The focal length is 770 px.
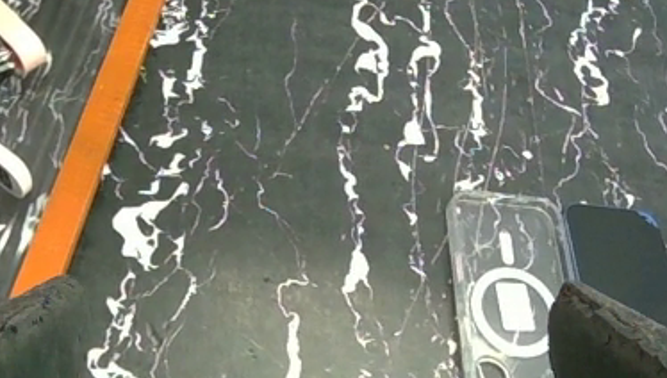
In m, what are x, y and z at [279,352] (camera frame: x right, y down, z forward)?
(-0.029, 0.087, 0.408)

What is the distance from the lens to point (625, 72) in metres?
0.580

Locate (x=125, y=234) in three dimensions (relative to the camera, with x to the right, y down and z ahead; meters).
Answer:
(-0.114, 0.025, 0.421)

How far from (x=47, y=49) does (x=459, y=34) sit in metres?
0.281

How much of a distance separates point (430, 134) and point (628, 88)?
17.4 centimetres

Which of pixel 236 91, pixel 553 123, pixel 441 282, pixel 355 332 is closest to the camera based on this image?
pixel 355 332

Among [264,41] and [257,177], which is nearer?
[257,177]

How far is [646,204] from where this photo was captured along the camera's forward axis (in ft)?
1.707

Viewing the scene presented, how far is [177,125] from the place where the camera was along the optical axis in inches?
18.27

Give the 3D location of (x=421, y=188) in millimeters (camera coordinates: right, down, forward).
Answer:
(55, 0, 484)

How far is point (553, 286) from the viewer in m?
0.468

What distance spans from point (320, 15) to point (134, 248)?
0.217 m

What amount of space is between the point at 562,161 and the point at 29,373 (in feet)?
1.485

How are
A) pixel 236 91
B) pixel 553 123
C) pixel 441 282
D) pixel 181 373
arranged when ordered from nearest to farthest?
1. pixel 181 373
2. pixel 441 282
3. pixel 236 91
4. pixel 553 123

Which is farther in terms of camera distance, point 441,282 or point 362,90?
point 362,90

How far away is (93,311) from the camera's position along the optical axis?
0.395 metres

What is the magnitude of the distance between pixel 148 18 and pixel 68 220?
147 mm

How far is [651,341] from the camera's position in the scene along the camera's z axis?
0.108 m

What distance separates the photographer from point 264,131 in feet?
1.566

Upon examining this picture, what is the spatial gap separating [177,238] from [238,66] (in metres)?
0.129

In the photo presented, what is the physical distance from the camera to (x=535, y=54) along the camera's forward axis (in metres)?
0.568

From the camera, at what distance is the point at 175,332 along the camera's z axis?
40.0cm
